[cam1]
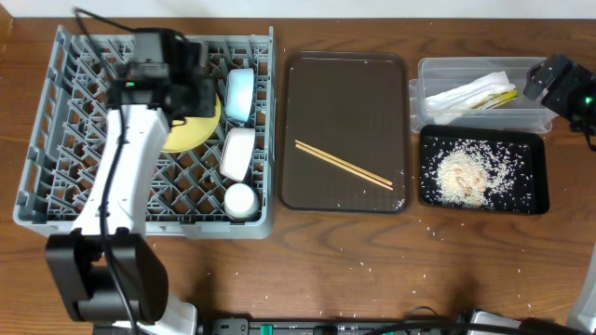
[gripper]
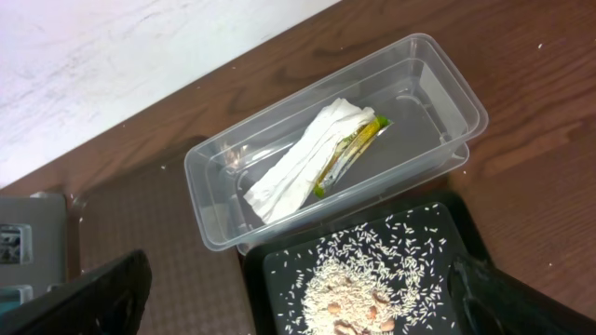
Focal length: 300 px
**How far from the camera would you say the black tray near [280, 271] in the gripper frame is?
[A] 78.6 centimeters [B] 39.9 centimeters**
B

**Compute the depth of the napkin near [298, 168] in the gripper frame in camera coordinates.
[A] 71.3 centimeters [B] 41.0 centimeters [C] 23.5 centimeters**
B

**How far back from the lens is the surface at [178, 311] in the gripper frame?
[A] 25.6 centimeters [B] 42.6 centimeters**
B

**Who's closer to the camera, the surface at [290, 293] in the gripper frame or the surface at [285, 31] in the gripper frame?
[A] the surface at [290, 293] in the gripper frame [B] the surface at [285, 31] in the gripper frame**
A

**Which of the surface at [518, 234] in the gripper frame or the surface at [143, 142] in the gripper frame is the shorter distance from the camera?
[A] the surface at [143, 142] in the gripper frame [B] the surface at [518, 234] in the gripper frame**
B

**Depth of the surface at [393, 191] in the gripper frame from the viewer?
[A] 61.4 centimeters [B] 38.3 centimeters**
B

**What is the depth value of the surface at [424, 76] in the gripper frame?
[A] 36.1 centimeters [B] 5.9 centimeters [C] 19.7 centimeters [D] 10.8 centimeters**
A

